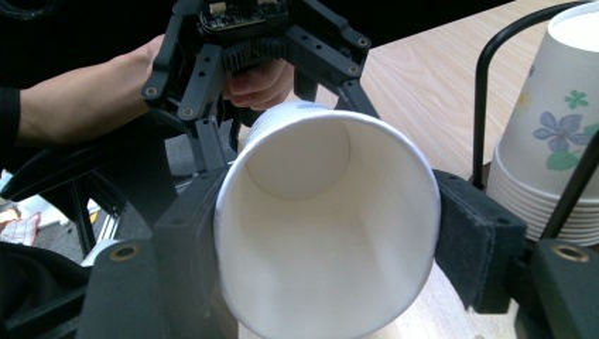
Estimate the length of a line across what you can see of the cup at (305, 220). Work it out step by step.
Actual size: about 5.8 cm
Endpoints: (215, 218), (438, 223)
Apparent size = sqrt((438 - 215)^2 + (223 - 218)^2) = 223 px
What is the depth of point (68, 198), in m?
1.249
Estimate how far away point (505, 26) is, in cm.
41.7
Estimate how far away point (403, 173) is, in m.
0.092
